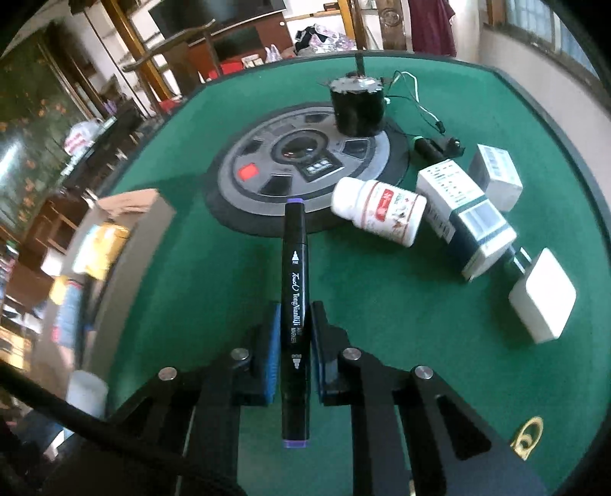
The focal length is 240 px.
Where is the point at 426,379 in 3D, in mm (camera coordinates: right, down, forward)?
(44, 43, 62)

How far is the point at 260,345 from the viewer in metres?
0.09

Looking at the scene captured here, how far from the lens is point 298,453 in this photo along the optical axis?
107 mm

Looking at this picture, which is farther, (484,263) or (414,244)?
(414,244)

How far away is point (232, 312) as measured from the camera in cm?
16.8

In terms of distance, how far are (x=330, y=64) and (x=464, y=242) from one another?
483 millimetres

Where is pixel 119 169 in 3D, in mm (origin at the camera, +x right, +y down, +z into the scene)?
(-406, -191, 413)

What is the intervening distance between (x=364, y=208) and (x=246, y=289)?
0.10m

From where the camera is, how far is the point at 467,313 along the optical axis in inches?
4.75

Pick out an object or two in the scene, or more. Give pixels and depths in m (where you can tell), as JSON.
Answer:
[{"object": "pill bottle", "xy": [377, 212], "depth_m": 0.143}, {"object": "counter", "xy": [382, 305], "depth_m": 0.142}, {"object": "white charger", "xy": [542, 295]}, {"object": "round grey panel", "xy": [305, 163], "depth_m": 0.226}]

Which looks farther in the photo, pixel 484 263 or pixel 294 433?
pixel 484 263

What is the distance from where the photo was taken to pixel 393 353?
12.5 cm

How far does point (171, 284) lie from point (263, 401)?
17.2 centimetres

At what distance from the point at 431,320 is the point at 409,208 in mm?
72

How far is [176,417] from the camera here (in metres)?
0.05

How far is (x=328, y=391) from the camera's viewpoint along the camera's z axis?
65 mm

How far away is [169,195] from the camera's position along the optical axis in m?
0.27

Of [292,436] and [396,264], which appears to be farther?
[396,264]
